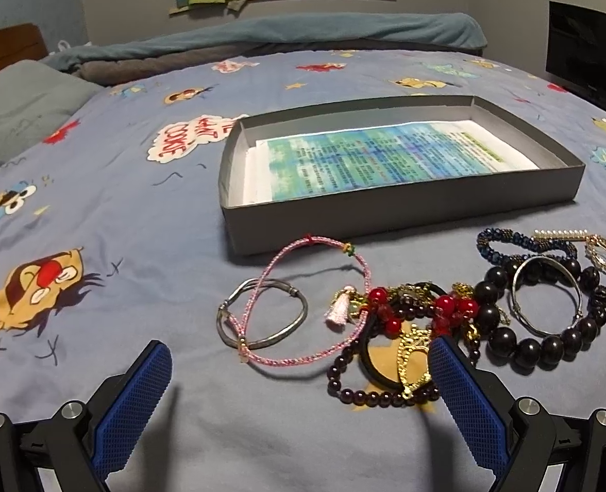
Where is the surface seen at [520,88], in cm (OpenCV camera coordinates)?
(51.3, -37.5, 55.3)

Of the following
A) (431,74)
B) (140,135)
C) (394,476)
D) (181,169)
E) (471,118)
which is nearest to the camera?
(394,476)

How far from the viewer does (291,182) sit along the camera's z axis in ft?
0.847

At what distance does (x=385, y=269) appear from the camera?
0.569 ft

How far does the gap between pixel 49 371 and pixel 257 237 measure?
0.489ft

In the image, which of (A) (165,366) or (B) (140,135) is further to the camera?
(B) (140,135)

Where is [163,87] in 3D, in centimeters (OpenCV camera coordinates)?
(-36.6, -41.8, 70.3)

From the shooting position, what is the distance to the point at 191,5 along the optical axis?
1.607 metres

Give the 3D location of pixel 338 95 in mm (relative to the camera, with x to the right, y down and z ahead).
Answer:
(59, -247, 476)

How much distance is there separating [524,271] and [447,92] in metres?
0.467

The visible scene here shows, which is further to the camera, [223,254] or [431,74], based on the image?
[431,74]

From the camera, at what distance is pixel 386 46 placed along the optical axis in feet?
3.260

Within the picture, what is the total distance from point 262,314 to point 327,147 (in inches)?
8.06

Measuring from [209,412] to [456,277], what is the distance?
0.143 meters

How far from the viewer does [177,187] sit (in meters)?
0.277

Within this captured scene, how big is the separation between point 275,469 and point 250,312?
82 millimetres

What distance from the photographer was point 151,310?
16.4 cm

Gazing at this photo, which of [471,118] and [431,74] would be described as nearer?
[471,118]

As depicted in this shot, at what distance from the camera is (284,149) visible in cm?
31.4

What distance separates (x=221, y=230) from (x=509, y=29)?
2.292 metres

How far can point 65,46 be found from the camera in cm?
125.2

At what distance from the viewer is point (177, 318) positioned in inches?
6.28

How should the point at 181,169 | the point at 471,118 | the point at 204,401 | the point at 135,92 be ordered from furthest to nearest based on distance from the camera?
the point at 135,92, the point at 471,118, the point at 181,169, the point at 204,401
